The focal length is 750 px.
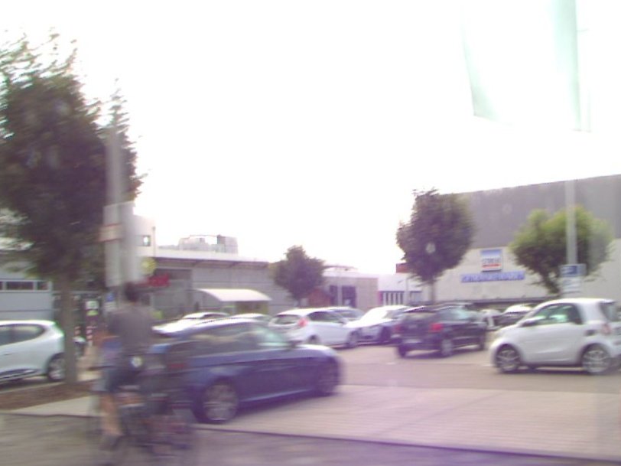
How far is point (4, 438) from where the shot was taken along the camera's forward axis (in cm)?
980

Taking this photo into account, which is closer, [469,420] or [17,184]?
[469,420]

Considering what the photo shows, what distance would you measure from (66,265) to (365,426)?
27.7 ft

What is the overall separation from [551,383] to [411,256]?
47.0ft

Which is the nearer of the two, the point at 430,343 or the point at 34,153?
the point at 34,153

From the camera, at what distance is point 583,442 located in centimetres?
780

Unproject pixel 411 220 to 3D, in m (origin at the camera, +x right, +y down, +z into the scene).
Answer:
(3.77, -0.40, 27.67)

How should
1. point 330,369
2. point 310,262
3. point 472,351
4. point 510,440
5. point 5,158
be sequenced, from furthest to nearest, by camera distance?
point 310,262 > point 472,351 > point 5,158 > point 330,369 > point 510,440

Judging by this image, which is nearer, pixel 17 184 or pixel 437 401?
pixel 437 401

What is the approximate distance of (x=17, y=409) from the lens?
1229cm

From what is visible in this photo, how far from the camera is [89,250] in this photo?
1591 cm

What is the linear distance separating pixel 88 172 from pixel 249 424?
7.32 metres

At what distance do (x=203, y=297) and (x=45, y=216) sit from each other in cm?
3986

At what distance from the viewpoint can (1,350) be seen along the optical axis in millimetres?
16573

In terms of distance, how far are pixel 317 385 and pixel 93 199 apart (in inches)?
242

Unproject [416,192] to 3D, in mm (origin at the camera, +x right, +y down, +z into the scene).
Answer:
(4032, -1445, 28324)

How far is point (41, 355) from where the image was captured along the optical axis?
17333 mm

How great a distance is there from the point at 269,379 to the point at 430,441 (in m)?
4.11

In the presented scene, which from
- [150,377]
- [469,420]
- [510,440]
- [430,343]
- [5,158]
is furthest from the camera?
[430,343]

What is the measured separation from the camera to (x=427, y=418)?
9999 millimetres

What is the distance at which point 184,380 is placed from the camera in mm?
7062

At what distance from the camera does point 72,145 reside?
14.8m

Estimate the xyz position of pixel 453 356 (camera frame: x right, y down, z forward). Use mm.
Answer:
(4235, 3507, 21752)
